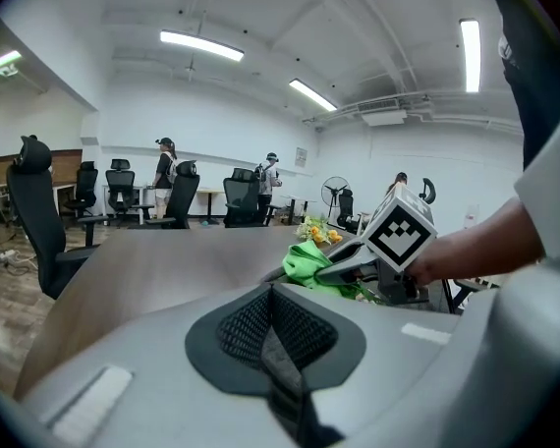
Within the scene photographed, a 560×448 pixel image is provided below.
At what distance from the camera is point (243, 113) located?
2.741 meters

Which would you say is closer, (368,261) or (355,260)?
(368,261)

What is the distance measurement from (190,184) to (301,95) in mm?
3226

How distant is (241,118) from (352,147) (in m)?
2.879

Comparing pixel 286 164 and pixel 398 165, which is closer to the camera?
pixel 398 165

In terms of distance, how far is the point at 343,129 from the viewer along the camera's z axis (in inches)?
139.43

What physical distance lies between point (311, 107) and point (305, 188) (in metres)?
2.279

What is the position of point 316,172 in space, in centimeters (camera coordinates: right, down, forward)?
(115.7, -158.5, 437.6)

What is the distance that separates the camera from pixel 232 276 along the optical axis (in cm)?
33.9

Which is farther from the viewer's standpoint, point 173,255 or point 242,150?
point 242,150

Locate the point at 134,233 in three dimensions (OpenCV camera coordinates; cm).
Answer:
(-52.9, 4.4, 39.9)

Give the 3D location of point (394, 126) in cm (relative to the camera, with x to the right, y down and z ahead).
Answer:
(268.4, -217.6, 254.8)

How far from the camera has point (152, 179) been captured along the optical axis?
221.3 centimetres

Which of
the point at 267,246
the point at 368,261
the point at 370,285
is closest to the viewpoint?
the point at 368,261

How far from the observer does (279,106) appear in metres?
3.078

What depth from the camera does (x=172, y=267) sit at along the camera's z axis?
1.006 feet

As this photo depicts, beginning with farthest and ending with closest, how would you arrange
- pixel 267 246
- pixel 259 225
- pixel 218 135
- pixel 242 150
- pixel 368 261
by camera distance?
1. pixel 242 150
2. pixel 218 135
3. pixel 259 225
4. pixel 267 246
5. pixel 368 261

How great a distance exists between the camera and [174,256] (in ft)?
1.148

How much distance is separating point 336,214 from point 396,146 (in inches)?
86.01

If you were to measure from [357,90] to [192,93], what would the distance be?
11.240 ft

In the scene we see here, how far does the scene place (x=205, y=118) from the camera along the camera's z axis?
7.748 feet

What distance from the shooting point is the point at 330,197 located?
11.646 feet

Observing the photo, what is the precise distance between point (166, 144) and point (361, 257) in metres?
2.641
